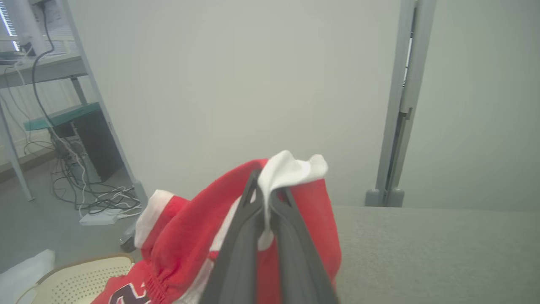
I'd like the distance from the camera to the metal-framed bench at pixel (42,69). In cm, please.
77.0 centimeters

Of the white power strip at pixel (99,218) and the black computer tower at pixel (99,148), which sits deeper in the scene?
the black computer tower

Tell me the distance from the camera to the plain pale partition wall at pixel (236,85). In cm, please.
61.7 centimeters

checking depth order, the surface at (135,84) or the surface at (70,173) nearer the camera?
the surface at (135,84)

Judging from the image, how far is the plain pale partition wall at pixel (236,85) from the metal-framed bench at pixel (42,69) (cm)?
84.0 centimeters

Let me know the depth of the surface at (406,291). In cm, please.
25.6 centimeters

